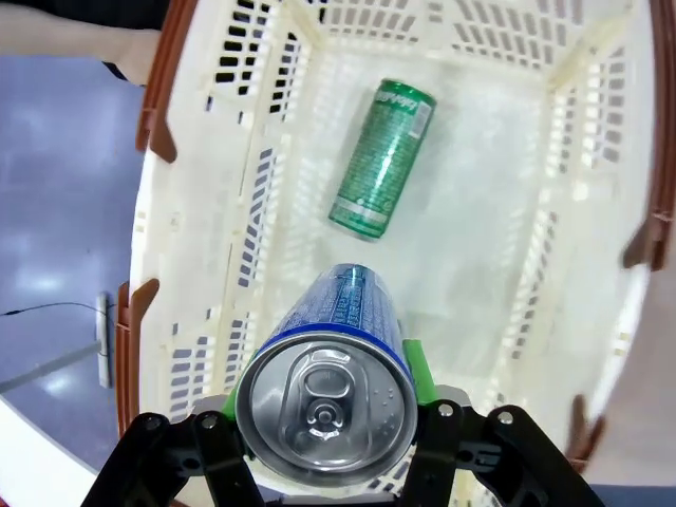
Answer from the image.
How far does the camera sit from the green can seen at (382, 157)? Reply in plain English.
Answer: The depth is 29.4 cm.
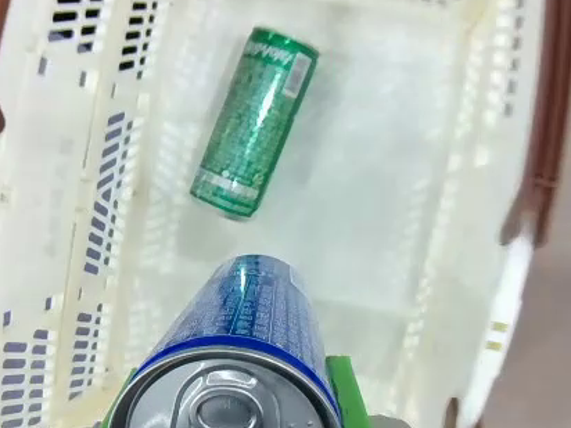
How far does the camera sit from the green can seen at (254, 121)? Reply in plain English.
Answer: The depth is 33.3 cm.
